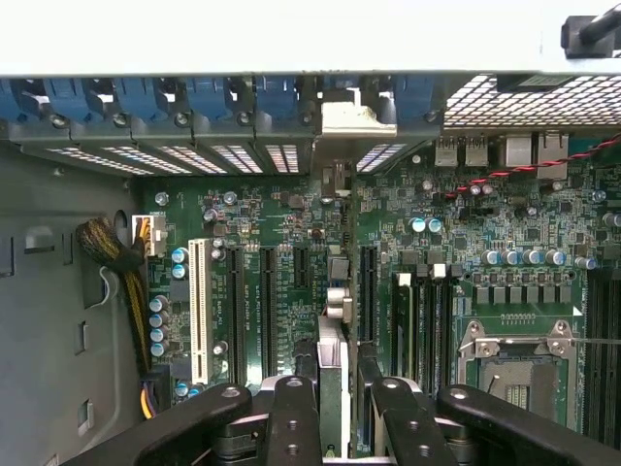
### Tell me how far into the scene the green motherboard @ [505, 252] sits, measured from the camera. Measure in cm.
23.1 centimetres

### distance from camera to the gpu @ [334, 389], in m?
0.126 metres

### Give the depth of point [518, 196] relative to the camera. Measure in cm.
23.4 centimetres

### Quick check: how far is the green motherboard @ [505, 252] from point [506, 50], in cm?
17.3 centimetres

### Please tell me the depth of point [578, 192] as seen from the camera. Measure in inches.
9.3 inches

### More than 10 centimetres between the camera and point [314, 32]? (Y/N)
N

